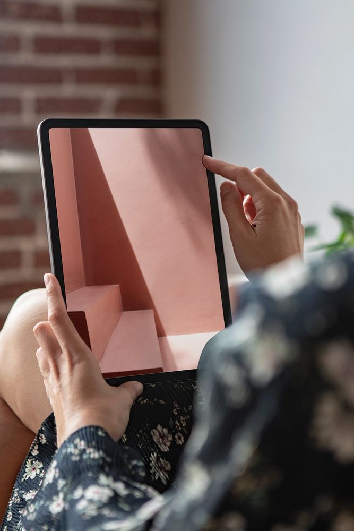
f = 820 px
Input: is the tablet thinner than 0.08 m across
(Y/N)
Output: N
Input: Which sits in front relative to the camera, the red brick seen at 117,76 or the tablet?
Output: the tablet
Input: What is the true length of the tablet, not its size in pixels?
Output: around 0.26 m
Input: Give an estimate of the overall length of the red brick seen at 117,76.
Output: around 0.17 m
